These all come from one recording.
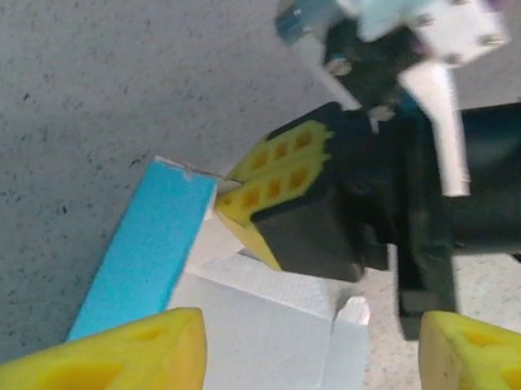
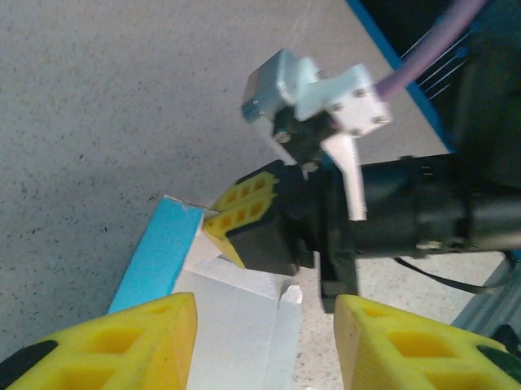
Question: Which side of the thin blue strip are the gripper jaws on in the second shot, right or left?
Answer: Right

